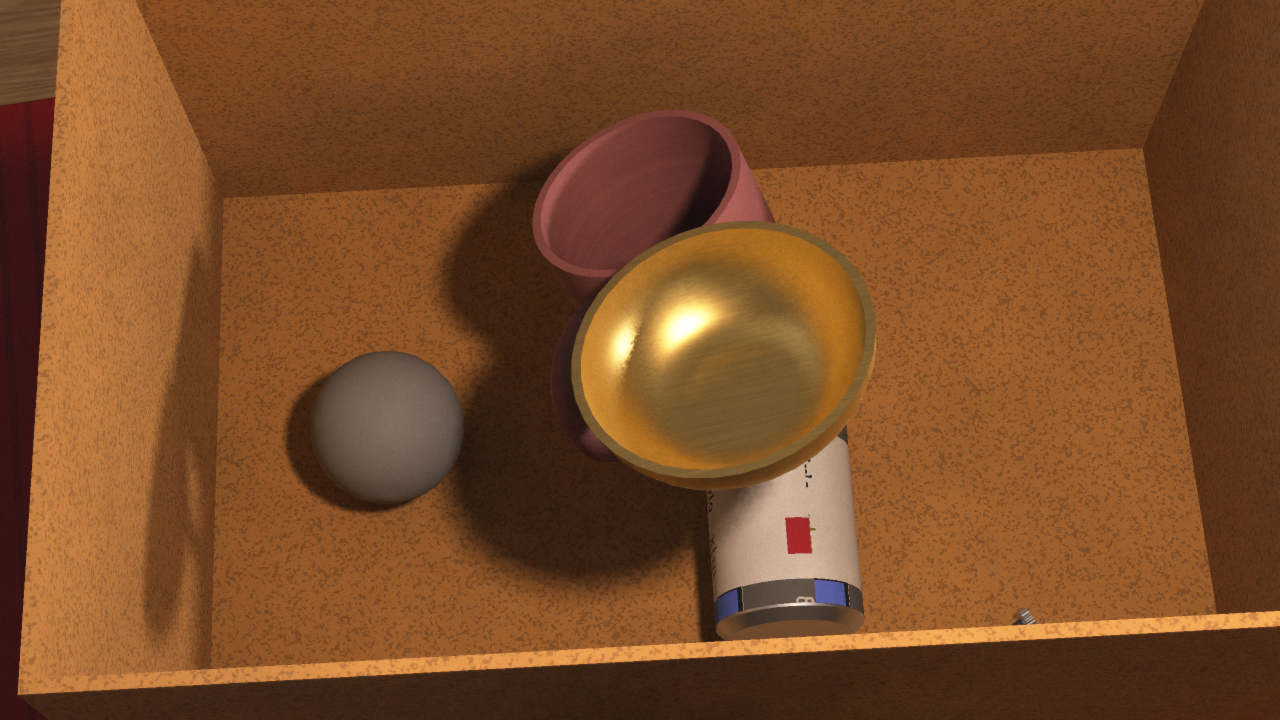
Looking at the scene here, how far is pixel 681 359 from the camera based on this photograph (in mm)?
671

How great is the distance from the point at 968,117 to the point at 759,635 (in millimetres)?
223

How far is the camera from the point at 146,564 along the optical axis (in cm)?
69.1

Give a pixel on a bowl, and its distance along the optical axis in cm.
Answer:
(725, 355), 66.8 cm

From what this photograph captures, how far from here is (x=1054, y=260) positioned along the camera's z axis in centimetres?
83.8

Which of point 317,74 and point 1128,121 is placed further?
point 1128,121

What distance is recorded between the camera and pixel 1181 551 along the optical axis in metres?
0.79

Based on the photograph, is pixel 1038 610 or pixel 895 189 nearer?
pixel 1038 610

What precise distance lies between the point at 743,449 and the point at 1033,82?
23.6 cm

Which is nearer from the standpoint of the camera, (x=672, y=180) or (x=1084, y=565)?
(x=672, y=180)

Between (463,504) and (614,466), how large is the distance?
0.194 feet

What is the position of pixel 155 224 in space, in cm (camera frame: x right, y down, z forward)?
(-16.7, -4.7, 73.1)

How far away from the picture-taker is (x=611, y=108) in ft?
2.64

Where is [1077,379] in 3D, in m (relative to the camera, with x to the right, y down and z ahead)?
(0.169, 0.008, 0.819)

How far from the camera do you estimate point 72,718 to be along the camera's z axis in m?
0.58

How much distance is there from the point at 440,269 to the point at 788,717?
0.28 m

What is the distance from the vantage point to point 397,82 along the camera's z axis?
778 millimetres

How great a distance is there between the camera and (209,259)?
0.82 meters
